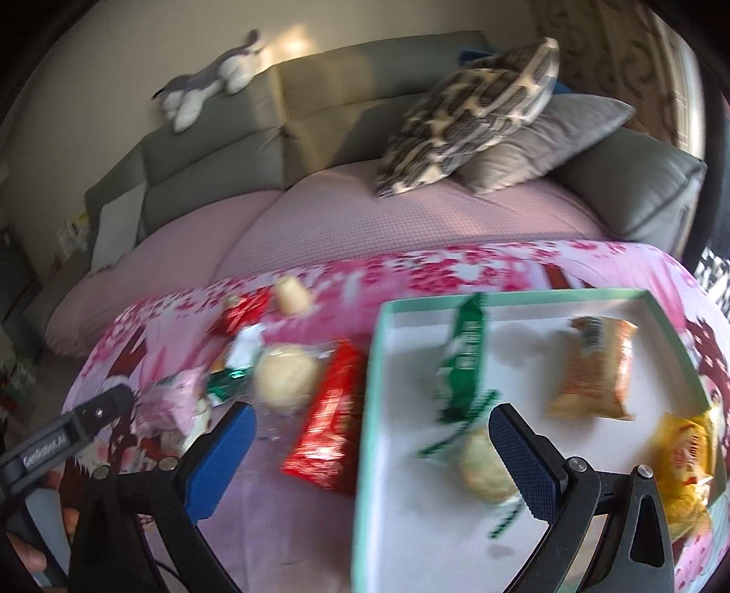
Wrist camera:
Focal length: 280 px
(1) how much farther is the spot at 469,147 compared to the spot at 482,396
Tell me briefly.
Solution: 18.9 centimetres more distance.
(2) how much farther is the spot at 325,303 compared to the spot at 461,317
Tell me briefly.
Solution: 11.5 centimetres more distance.
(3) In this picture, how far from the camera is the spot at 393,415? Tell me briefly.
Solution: The spot at 393,415 sits about 19.8 centimetres away.
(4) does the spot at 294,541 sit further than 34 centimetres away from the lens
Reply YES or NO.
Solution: NO
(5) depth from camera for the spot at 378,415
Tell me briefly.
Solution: 18.5 centimetres from the camera.
